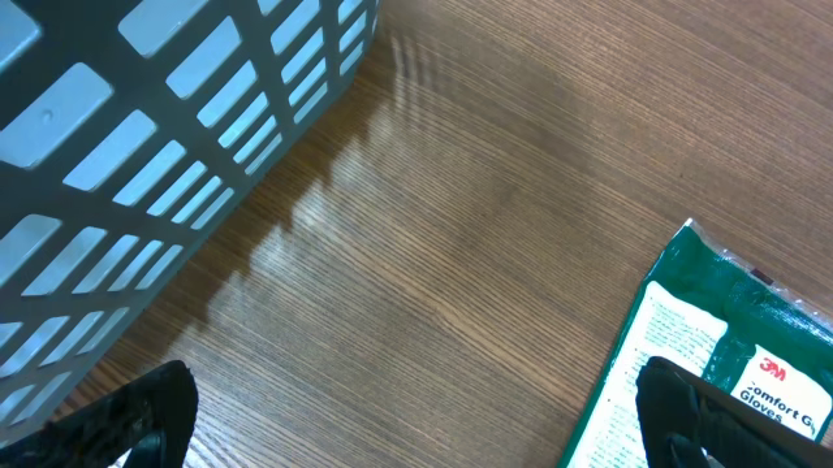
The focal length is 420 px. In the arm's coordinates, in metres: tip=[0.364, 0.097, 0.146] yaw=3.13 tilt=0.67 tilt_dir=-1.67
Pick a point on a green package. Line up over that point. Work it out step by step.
Green package: at (716, 319)
Where the gripper would land: (397, 347)
Offset right in the image ≈ 0.194 m
Offset up in the image ≈ 0.018 m
Image right, in the arm's axes = (cos(yaw), sin(yaw)) = (cos(3.13), sin(3.13)) = (-1.000, 0.012)
Image up, in the arm's axes = (-sin(yaw), cos(yaw)) = (-0.012, -1.000)
Move = offset right * image right + offset up * image up = 0.194 * (-1.000, 0.012) + 0.018 * (-0.012, -1.000) = (-0.194, -0.016) m
Goal = tip + move = (0.364, 0.097) + (-0.194, -0.016) = (0.170, 0.081) m
Length of the move = sqrt((-0.194)^2 + (-0.016)^2) = 0.195 m
Already lined up (within 0.02 m)? 0.195 >= 0.02, so no
